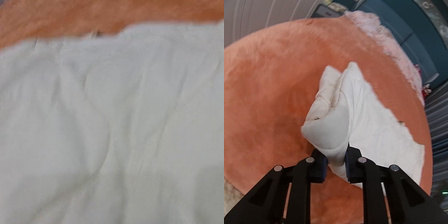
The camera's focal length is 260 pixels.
The camera is separated from the cloth near (166, 143) by 0.173 meters.
distance from the cloth near (166, 143) to the spot at pixel (11, 216) is roughly 0.125 meters
The estimated depth of the spot at pixel (84, 178) from the camera is 0.174 meters.
Depth comparison of the spot at pixel (47, 107) and the spot at pixel (11, 216): the farther is the spot at pixel (47, 107).
The camera sees the spot at pixel (89, 145) at a depth of 0.190 meters.
In camera coordinates, the spot at pixel (4, 203) has a depth of 0.181 meters.
In this image, the depth of the spot at pixel (25, 209) is roughly 0.173 meters.
